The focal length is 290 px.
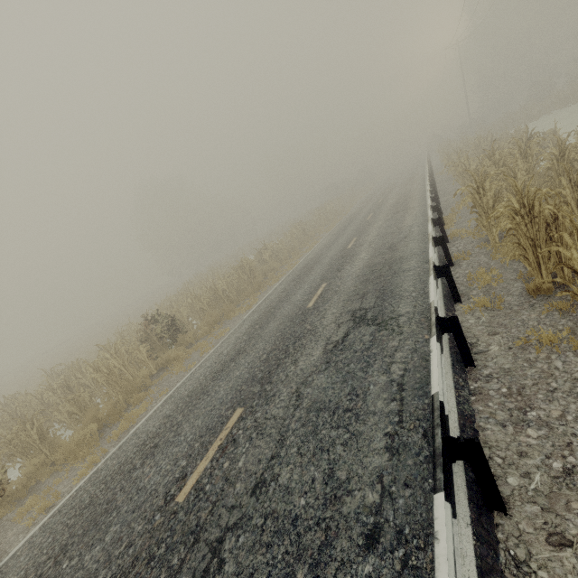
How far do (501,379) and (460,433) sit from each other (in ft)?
3.61

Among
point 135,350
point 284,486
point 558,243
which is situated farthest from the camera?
point 135,350

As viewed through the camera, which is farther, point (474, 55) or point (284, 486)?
point (474, 55)

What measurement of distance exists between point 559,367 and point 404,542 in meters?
2.88

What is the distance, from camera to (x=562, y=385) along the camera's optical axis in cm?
340

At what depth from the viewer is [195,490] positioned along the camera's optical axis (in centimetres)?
421

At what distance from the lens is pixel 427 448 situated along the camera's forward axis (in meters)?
3.29

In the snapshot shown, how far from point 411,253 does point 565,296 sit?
4.83m

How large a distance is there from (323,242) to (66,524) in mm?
16918

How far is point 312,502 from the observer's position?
327cm

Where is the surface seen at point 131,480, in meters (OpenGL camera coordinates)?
(-2.84, -3.46, -5.21)

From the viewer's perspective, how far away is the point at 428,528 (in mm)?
2613

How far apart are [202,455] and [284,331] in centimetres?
384

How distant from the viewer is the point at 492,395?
367cm

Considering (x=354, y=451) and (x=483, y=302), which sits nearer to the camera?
(x=354, y=451)

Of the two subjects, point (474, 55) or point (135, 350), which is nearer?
point (135, 350)

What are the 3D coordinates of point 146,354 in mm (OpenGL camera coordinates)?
(-5483, -2524, -11141)

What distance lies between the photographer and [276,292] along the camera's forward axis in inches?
510

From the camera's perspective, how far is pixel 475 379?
157 inches

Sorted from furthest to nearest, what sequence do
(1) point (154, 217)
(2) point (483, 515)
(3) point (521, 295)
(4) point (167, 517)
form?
(1) point (154, 217) → (3) point (521, 295) → (4) point (167, 517) → (2) point (483, 515)

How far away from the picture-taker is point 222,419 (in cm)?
557

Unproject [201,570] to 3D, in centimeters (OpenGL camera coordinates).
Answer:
(-94, -305, -313)
